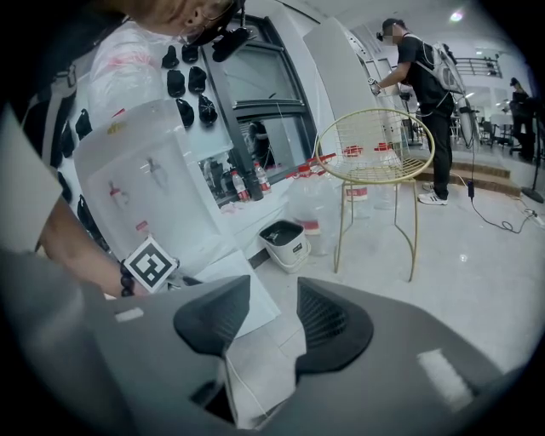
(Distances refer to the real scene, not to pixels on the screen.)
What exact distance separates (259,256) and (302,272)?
29.8 cm

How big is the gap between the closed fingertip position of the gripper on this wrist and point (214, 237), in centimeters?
28.5

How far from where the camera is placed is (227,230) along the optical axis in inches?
13.86

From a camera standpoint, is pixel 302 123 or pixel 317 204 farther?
pixel 302 123

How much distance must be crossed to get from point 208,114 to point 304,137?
3.485 feet

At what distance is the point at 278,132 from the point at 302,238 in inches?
44.74

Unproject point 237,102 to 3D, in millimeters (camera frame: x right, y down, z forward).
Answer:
(-291, -880, 783)

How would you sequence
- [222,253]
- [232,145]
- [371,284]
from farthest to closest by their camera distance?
[232,145] > [371,284] > [222,253]

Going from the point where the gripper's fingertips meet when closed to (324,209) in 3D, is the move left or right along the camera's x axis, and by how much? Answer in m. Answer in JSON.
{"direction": "right", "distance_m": 0.258}

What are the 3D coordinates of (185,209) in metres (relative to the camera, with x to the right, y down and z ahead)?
(-0.232, -0.020, 0.295)

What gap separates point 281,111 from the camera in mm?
1027

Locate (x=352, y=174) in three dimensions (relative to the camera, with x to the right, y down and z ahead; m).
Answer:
(0.389, -0.211, 0.580)

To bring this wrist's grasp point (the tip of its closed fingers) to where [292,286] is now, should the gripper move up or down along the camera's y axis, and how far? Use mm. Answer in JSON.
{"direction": "down", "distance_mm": 309}

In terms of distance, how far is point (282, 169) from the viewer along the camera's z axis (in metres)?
1.317

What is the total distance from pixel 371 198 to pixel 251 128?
3.716ft

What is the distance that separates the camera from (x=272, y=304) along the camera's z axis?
51.4 cm

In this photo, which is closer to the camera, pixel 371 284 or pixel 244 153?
pixel 371 284

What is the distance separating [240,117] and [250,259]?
42.23 inches

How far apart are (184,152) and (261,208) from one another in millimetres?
551

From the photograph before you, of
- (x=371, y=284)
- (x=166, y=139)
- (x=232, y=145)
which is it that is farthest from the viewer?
(x=232, y=145)

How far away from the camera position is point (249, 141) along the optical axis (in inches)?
40.03

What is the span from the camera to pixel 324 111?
3.306ft

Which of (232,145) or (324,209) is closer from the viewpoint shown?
(324,209)

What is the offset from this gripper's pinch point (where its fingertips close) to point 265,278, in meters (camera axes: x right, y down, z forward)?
(-0.050, 0.313, 0.610)

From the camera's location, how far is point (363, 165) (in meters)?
0.720

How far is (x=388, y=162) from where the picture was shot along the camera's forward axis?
2.287 feet

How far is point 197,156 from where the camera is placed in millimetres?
806
